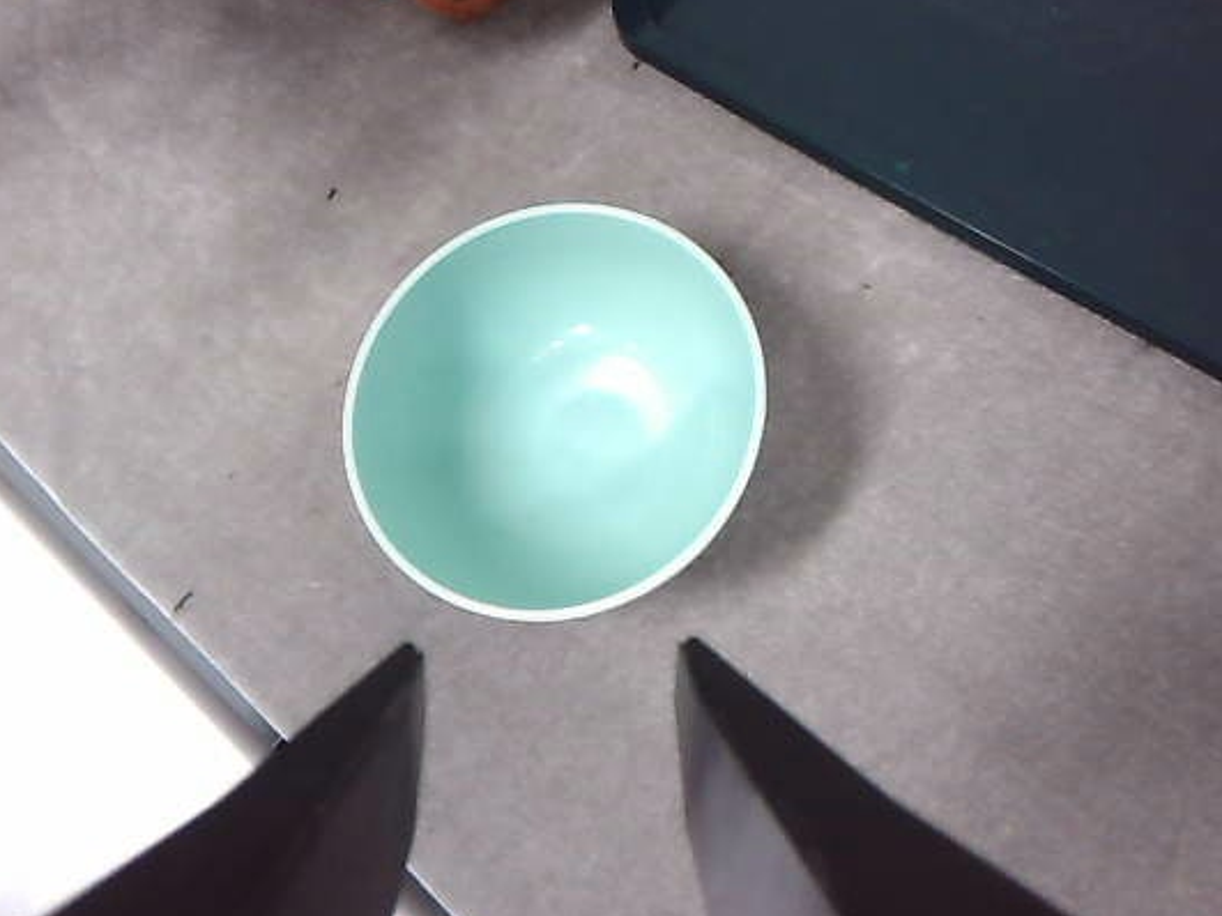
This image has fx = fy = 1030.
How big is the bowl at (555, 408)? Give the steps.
Physical size ~ 12.2 cm
Edges: (344, 413), (765, 413)
Apparent size = 765 - 344 = 421 px
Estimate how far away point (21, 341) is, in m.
0.411
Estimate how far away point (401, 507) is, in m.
0.307
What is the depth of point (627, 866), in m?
0.294
